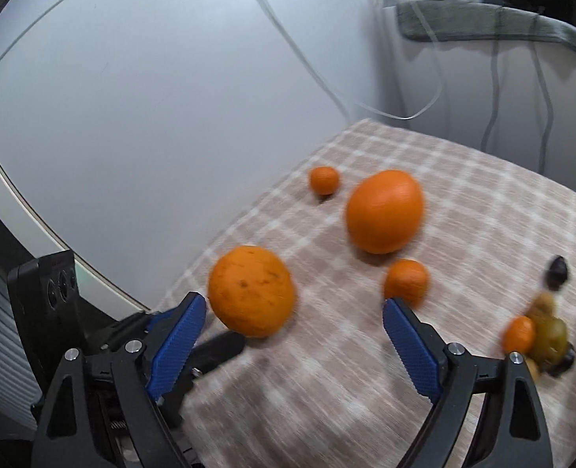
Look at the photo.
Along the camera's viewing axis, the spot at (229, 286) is 160 mm out.
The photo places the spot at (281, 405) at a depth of 147 mm.
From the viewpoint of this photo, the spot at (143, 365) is 63 mm away.
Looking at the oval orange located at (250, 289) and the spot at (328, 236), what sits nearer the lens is the oval orange located at (250, 289).
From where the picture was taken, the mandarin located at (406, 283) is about 146 mm away.
